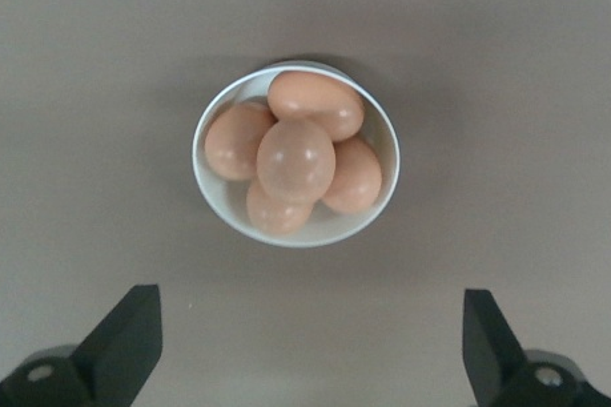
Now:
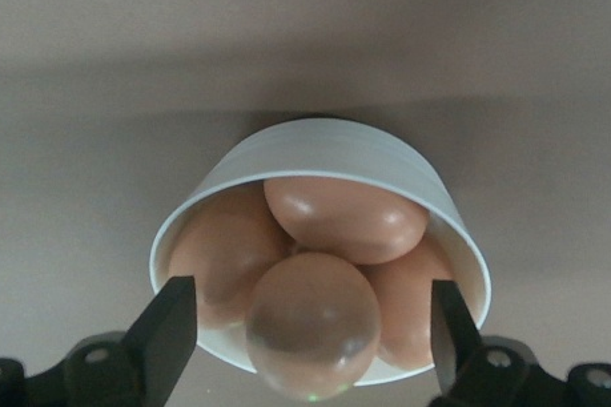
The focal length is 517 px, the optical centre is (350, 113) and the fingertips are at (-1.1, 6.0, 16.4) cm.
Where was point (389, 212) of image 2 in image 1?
[344, 104]
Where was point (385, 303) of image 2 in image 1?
[339, 171]
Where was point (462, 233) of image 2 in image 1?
[387, 122]
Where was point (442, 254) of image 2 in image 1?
[374, 151]
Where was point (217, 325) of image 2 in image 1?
[229, 177]
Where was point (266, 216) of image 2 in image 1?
[266, 116]
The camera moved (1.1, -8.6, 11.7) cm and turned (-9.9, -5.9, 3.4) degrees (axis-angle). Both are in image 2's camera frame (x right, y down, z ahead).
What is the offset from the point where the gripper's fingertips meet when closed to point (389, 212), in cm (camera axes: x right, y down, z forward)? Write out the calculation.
Same point in image 1: (344, 104)
Lens distortion: small
Corrected for the turn = (344, 104) rotated by (9.9, 5.9, -3.4) degrees = (395, 12)
Parallax in y = 12 - 212 = -200 px
Pixels from centre = 12 - 113 = -101 px
Depth = (focal length * move down - pixels from centre * move ahead) / parallax = (517 * (-8.6) - (-101) * 11.7) / (-200) = (-4446.2 - (-1181.7)) / (-200) = -3264.5 / (-200) = 16.3 cm
Right of the camera = (x - centre x) * depth / focal length = (389 - 350) * 16.3 / 517 = 1.2 cm
Down from the camera = (y - centre y) * depth / focal length = (212 - 113) * 16.3 / 517 = 3.1 cm
From the fingertips = (right, down, depth) - fingertips = (1.2, 3.1, 16.3) - (-1.1, 6.0, 16.4) = (2.3, -2.9, -0.1) cm
Is that point where the fingertips would close? no
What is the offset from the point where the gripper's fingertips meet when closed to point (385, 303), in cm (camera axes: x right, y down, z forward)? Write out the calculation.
Same point in image 1: (339, 171)
Lens distortion: small
Corrected for the turn = (339, 171) rotated by (9.9, 5.9, -3.4) degrees = (393, 80)
Parallax in y = 80 - 303 = -223 px
Pixels from centre = 80 - 113 = -33 px
Depth = (focal length * move down - pixels from centre * move ahead) / parallax = (517 * (-8.6) - (-33) * 11.7) / (-223) = (-4446.2 - (-386.1)) / (-223) = -4060.1 / (-223) = 18.2 cm
Right of the camera = (x - centre x) * depth / focal length = (385 - 350) * 18.2 / 517 = 1.2 cm
Down from the camera = (y - centre y) * depth / focal length = (303 - 113) * 18.2 / 517 = 6.7 cm
From the fingertips = (right, down, depth) - fingertips = (1.2, 6.7, 18.2) - (-1.1, 6.0, 16.4) = (2.3, 0.7, 1.8) cm
Is that point where the fingertips would close? no
